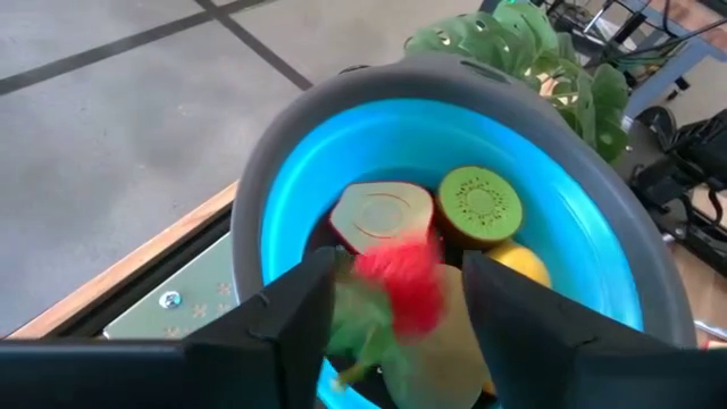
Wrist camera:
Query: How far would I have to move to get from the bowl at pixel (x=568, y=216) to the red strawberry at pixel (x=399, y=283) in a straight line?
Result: 12 cm
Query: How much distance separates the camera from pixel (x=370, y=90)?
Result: 19 cm
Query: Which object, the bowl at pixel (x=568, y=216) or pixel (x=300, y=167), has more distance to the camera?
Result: The bowl at pixel (x=568, y=216)
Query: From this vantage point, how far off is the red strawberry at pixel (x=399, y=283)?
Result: 15 cm
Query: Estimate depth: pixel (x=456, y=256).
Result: 21 cm
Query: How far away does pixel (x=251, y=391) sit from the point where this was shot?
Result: 5 cm
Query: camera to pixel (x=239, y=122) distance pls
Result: 152 cm
